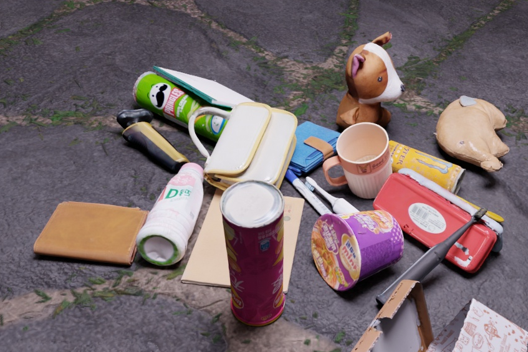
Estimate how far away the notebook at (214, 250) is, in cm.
86.6
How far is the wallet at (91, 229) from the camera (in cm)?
82.7
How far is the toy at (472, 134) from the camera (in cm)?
108.2
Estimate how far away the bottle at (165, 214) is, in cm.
85.7
